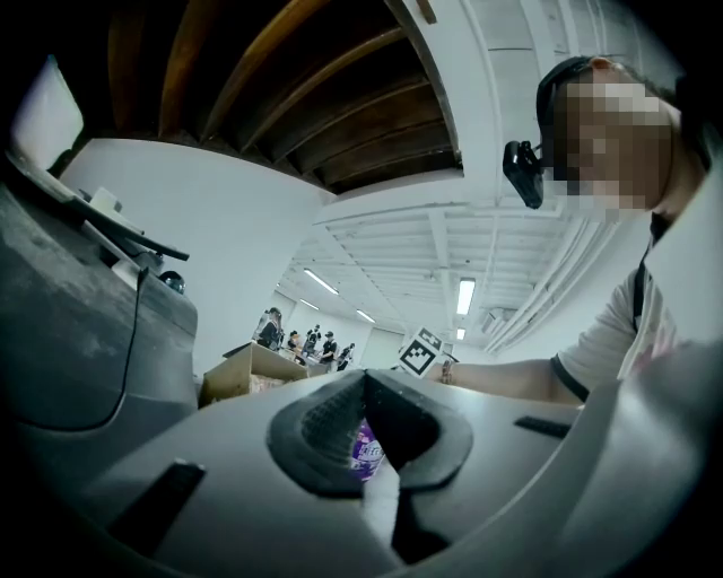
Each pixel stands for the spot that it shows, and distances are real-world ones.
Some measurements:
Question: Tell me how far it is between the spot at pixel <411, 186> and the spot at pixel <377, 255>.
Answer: 5.0 feet

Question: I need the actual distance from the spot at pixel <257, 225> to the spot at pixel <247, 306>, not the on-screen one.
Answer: 2.1 feet

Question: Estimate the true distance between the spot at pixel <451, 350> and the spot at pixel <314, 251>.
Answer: 14.7 feet

